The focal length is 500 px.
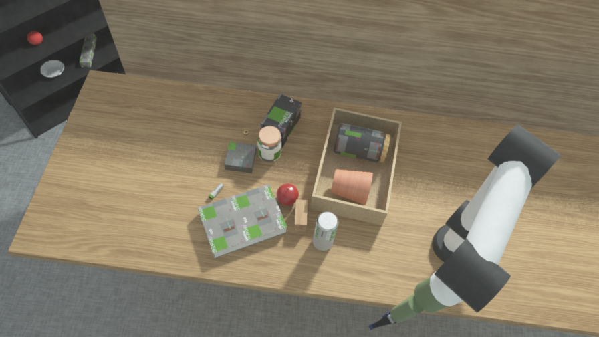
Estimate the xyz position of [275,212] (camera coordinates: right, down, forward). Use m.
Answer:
(-0.062, 0.115, 1.310)

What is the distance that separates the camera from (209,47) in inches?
67.44

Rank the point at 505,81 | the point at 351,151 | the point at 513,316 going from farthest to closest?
the point at 505,81
the point at 351,151
the point at 513,316

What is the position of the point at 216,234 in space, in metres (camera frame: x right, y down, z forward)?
(-0.210, 0.168, 1.269)

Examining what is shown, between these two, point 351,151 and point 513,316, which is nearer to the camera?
point 513,316

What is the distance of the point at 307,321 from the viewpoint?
2069 millimetres

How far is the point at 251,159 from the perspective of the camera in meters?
1.40

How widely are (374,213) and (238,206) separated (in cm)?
35.4

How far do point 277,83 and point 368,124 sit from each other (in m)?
0.49

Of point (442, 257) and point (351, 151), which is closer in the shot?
point (442, 257)

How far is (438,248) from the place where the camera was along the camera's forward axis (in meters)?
1.28

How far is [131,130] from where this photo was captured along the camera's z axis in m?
1.46

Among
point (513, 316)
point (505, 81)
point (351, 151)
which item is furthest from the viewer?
point (505, 81)

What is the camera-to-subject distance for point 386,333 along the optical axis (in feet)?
6.76

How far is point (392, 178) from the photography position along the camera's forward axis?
1335mm

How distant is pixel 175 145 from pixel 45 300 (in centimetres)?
110.6

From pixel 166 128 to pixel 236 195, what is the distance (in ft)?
1.07

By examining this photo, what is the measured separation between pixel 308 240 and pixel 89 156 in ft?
2.17

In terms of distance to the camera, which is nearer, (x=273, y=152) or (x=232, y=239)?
(x=232, y=239)

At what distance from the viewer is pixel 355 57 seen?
1.67 metres

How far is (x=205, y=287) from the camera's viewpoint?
6.948 ft

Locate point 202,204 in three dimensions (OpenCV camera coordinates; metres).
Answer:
(-0.263, 0.099, 1.349)

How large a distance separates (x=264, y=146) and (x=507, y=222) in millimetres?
720
